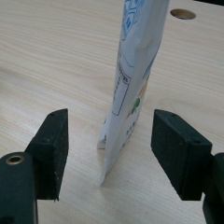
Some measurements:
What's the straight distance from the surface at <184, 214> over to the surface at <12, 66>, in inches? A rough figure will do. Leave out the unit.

10

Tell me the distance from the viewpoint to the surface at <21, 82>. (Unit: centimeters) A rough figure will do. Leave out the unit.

25

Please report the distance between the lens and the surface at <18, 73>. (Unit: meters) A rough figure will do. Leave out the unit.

0.26

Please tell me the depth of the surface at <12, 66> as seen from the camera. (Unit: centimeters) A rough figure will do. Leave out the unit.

26

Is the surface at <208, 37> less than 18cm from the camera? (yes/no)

No

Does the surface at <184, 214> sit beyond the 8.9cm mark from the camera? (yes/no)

Yes

